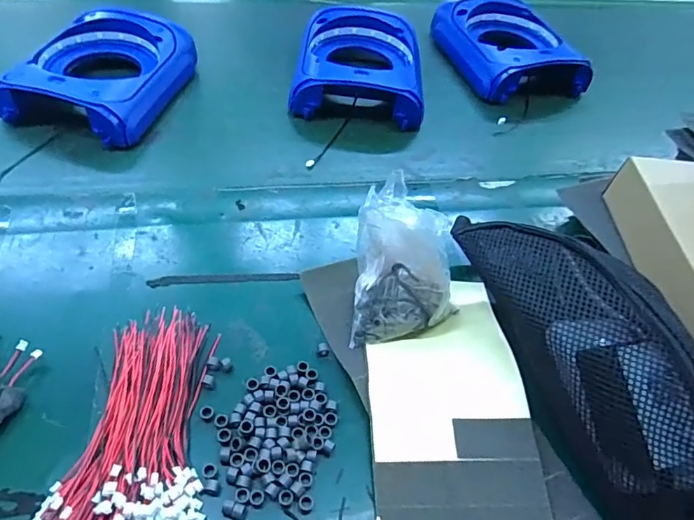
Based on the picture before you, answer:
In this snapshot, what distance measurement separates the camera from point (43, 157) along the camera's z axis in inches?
21.47

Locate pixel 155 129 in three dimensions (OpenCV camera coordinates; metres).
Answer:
(-0.232, -0.158, 0.593)

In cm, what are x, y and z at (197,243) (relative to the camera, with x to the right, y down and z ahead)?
(-14.8, -1.6, 48.8)

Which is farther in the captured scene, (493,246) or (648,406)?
(493,246)

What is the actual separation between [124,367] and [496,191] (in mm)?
435

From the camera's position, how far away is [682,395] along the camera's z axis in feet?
1.090

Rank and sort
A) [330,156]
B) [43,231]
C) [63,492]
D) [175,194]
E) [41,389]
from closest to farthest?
[63,492]
[41,389]
[43,231]
[175,194]
[330,156]

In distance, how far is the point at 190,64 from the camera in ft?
2.114

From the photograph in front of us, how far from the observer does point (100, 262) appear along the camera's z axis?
457 millimetres

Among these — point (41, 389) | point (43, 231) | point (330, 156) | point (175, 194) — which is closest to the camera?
point (41, 389)

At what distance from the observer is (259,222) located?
514mm

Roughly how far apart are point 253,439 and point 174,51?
50.1cm

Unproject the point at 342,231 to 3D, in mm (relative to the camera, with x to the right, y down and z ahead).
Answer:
(-5, -30, 519)

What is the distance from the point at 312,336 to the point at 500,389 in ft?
0.517

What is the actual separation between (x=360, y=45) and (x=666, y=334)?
21.12 inches

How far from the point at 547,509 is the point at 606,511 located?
0.140 ft

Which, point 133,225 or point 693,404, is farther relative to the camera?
point 133,225

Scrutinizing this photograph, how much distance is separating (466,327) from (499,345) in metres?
0.031

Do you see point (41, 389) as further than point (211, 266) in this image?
No

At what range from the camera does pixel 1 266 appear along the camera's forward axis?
439 millimetres

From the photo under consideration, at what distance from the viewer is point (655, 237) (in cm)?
45.0

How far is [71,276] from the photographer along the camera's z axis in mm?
442

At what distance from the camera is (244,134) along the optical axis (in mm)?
615
